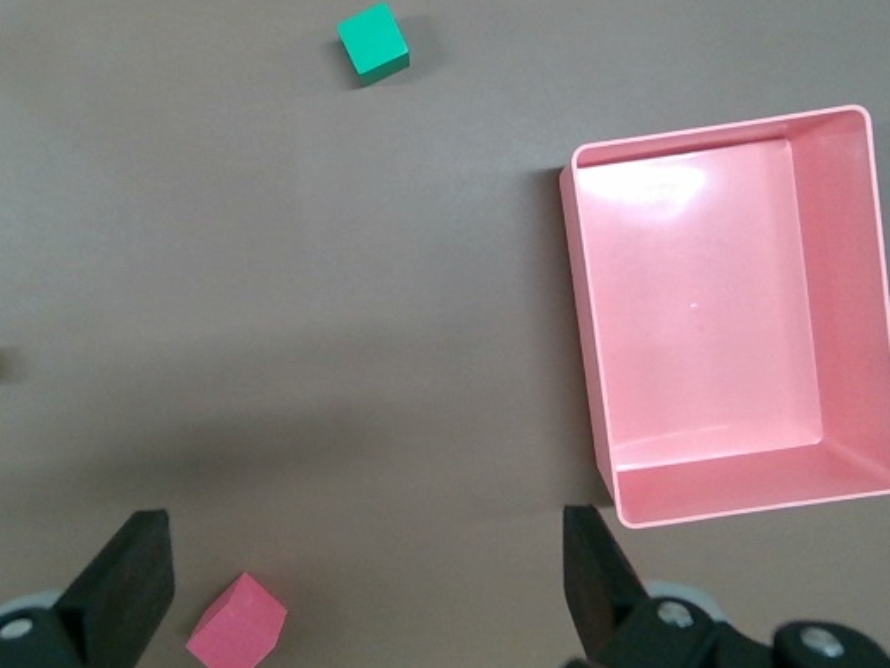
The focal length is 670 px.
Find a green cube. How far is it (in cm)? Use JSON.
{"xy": [370, 35], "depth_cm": 58.0}
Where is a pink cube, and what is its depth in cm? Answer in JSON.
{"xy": [238, 632], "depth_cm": 60.0}
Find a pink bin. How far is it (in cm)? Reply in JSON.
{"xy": [727, 241], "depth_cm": 63.2}
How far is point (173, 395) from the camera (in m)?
0.65
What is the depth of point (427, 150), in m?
0.63
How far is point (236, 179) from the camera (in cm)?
63.9
